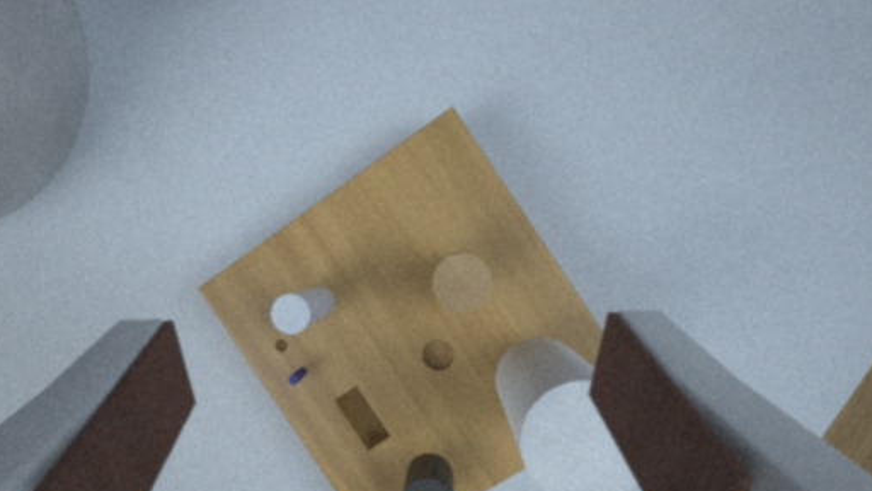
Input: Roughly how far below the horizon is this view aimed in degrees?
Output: approximately 89 degrees
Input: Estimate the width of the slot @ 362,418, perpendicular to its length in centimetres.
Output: approximately 1 cm
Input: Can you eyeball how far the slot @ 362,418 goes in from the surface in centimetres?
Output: approximately 1 cm
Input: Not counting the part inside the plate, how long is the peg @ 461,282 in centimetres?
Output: approximately 3 cm
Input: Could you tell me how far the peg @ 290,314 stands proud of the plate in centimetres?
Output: approximately 4 cm
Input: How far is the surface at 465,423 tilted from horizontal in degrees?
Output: approximately 0 degrees
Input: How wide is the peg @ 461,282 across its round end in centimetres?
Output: approximately 2 cm
